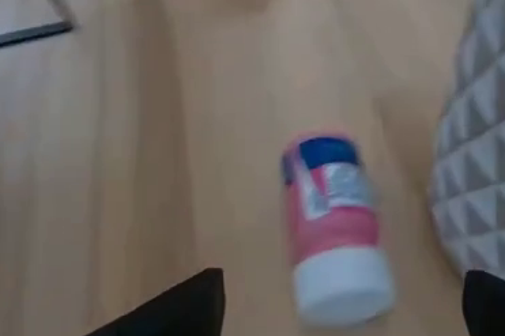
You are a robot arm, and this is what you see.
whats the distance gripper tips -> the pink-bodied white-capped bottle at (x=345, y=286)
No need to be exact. 5 cm
